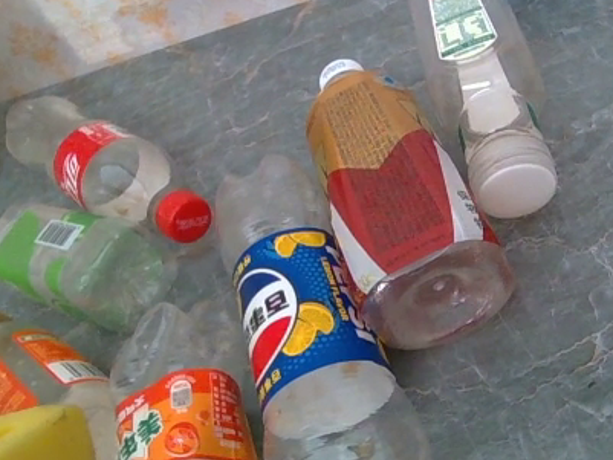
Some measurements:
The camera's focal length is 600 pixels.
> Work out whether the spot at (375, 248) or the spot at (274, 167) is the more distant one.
Farther: the spot at (274, 167)
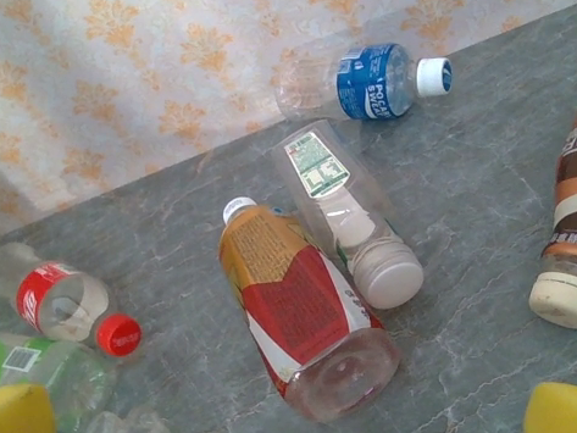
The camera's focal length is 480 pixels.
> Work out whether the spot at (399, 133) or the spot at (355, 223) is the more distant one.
Farther: the spot at (399, 133)
